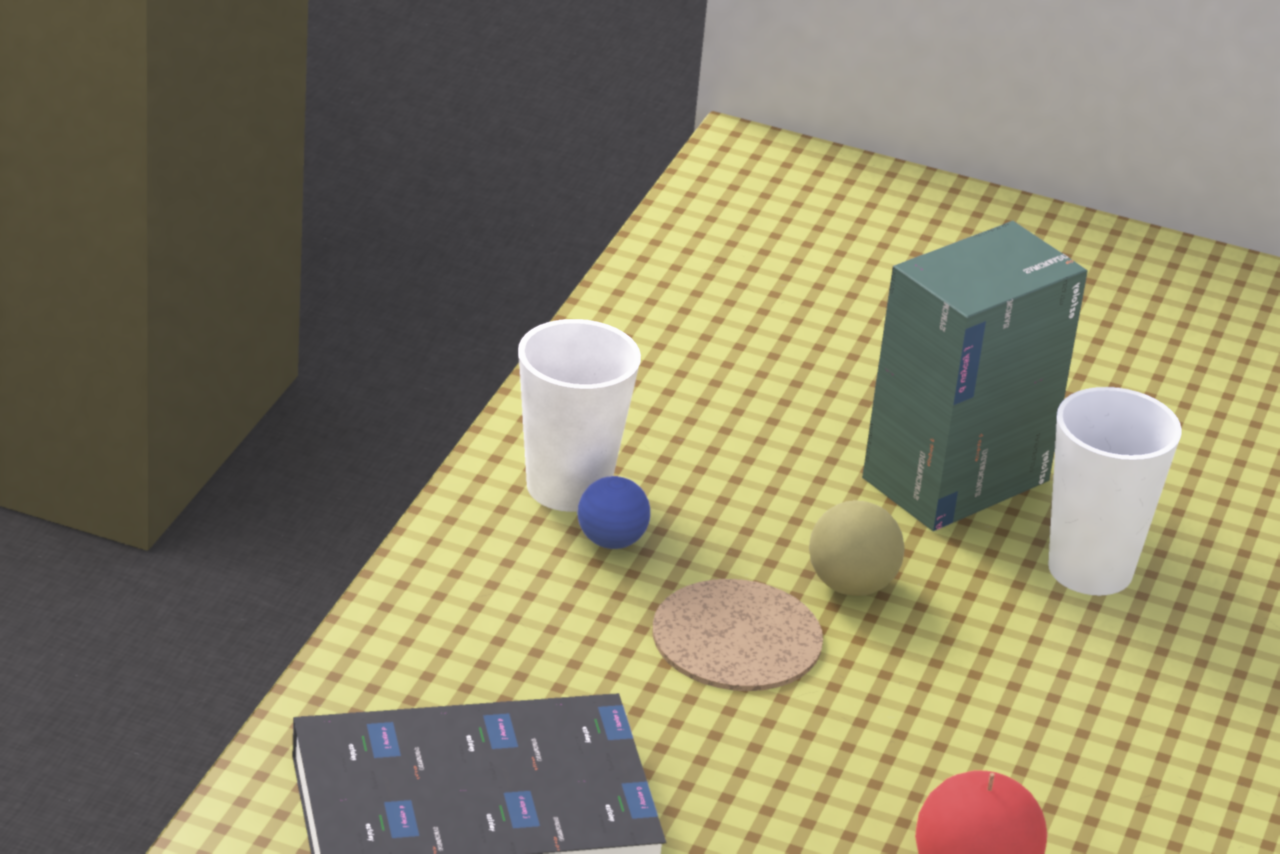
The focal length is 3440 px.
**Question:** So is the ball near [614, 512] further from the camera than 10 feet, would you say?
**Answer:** no

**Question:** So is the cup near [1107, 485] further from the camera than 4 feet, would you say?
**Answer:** yes

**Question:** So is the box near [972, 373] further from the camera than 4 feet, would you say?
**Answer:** yes

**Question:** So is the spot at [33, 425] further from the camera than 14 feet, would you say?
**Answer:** no

